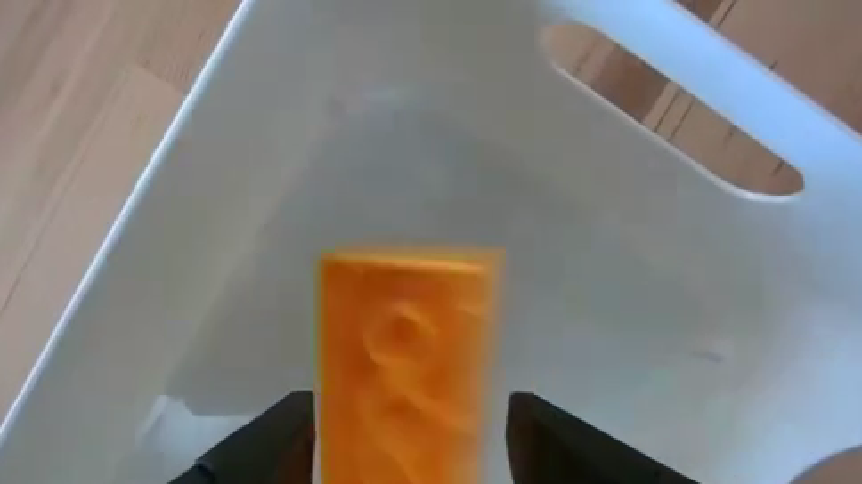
The white tray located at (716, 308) lies to the gripper's right.
For the fingertips to be even with the small yellow-orange studded plastic brick, the arm must advance 7 millimeters.
Judging by the wrist camera, the tool tip reaches alignment with the small yellow-orange studded plastic brick by moving up.
Taken left-right from the claw, the small yellow-orange studded plastic brick is located 3 millimeters left.
Measured along the approach axis, the fingertips are short of the white tray by 67 millimeters.
